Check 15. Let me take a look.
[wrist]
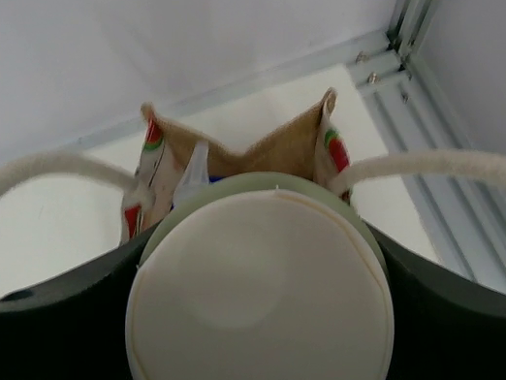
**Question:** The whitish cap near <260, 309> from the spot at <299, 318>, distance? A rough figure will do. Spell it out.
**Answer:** Eight millimetres.

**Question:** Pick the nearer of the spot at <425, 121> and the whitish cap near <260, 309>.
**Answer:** The whitish cap near <260, 309>.

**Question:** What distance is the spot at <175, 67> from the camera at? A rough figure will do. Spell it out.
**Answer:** Three hundred seventy-two millimetres.

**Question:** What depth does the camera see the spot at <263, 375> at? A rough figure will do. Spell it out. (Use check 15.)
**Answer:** Seventy-five millimetres.

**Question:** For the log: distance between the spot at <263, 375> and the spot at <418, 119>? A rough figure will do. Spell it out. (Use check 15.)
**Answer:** Three hundred eighty-six millimetres.

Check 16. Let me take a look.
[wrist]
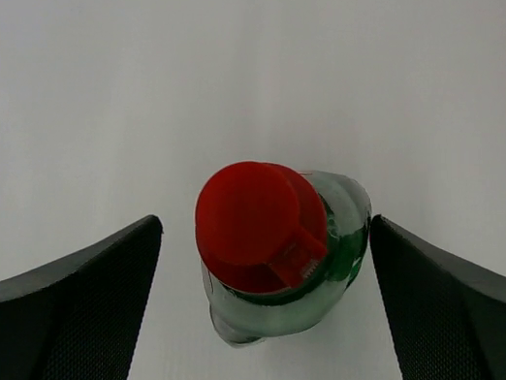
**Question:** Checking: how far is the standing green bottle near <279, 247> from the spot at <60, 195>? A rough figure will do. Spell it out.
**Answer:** Two hundred seventy-eight millimetres.

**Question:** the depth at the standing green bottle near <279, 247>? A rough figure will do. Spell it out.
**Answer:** Eighty-two millimetres.

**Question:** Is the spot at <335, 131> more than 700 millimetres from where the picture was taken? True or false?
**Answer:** False.

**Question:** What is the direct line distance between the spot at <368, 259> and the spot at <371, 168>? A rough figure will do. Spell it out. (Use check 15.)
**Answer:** One hundred fourteen millimetres.

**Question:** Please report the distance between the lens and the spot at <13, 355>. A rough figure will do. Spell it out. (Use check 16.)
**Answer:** Sixty-seven millimetres.

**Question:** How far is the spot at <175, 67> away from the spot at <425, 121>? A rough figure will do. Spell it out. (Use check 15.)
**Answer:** Two hundred sixty-eight millimetres.

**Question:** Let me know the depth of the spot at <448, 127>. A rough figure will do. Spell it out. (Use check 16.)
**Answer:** Two hundred fifty-seven millimetres.

